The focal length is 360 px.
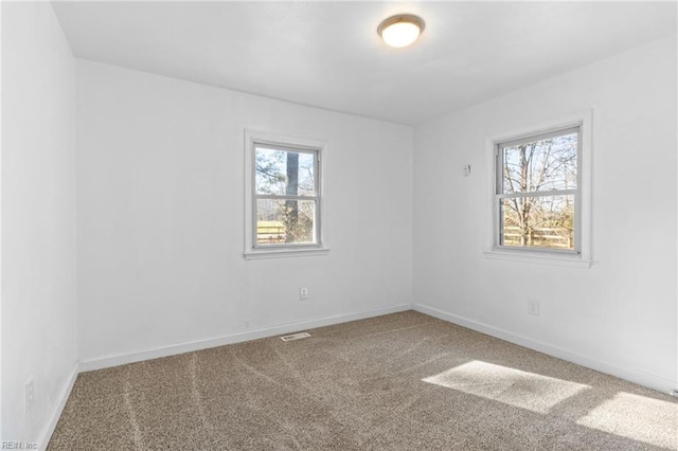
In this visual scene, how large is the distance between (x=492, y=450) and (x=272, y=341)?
2148 mm

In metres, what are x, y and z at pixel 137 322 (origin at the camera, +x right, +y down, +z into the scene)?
(-1.66, 0.80, 2.96)

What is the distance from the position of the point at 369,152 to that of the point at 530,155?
1705 mm

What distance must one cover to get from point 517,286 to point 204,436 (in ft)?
9.45

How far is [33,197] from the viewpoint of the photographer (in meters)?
1.75

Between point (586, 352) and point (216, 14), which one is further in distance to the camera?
point (586, 352)

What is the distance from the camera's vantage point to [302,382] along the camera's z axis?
8.44ft

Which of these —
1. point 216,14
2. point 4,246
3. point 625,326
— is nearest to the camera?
point 4,246

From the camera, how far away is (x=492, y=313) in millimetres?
3643

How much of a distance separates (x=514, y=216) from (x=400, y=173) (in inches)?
58.1

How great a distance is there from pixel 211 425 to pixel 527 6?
3.00m

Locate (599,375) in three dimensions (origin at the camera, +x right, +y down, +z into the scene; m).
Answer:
(1.95, 1.12, 2.70)

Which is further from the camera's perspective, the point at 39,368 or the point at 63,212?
the point at 63,212

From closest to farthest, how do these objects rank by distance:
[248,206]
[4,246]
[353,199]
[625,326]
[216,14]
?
1. [4,246]
2. [216,14]
3. [625,326]
4. [248,206]
5. [353,199]

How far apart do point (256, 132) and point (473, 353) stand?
285cm

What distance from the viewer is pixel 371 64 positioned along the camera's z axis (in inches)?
111

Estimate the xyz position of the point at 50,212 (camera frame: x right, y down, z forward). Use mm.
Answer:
(-1632, -75, 2035)

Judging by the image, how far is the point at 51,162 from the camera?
2.07 m

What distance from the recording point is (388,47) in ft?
8.36

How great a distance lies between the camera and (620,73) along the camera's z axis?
105 inches

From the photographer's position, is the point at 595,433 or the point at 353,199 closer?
the point at 595,433

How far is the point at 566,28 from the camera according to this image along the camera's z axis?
2303 mm

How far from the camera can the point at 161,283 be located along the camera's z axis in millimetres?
3061
